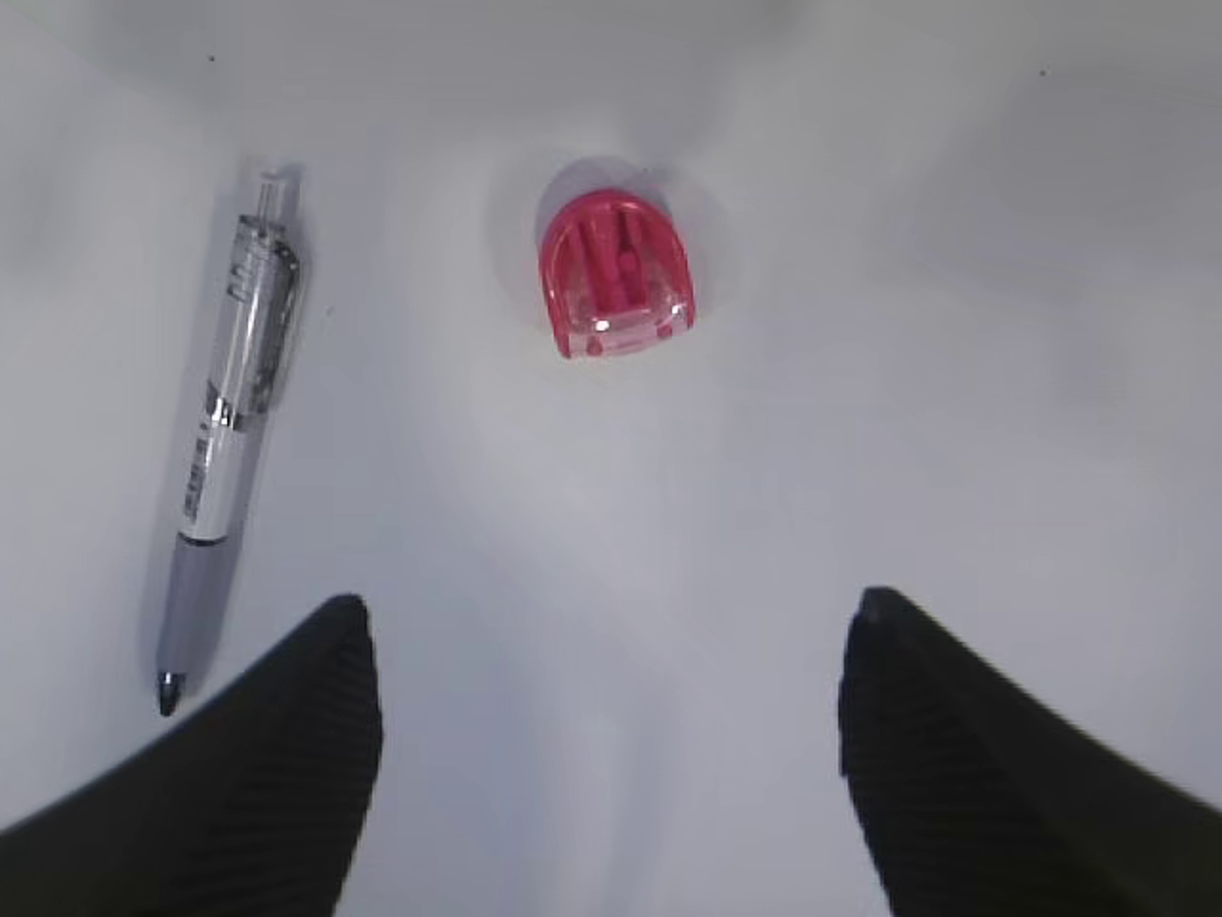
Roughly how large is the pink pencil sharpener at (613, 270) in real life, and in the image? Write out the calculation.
Real size ~ 4.0 cm
Opposite edges: (594, 192), (634, 351)
Size in pixels = sqrt((634 - 594)**2 + (351 - 192)**2) = 164 px
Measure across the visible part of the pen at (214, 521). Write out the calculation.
Real size ~ 14.6 cm
Opposite edges: (175, 710), (284, 184)
Size in pixels = sqrt((284 - 175)**2 + (710 - 184)**2) = 537 px
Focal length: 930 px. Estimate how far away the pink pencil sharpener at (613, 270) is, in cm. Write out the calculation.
Distance = focal length * real size / size in pixels = 930 * 4.0 / 164 = 22.7 cm
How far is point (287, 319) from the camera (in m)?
0.237
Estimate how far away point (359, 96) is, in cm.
22.7
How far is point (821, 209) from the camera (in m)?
0.243
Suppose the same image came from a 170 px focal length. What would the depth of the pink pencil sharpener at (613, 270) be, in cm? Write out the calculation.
Distance = focal length * real size / size in pixels = 170 * 4.0 / 164 = 4.1 cm
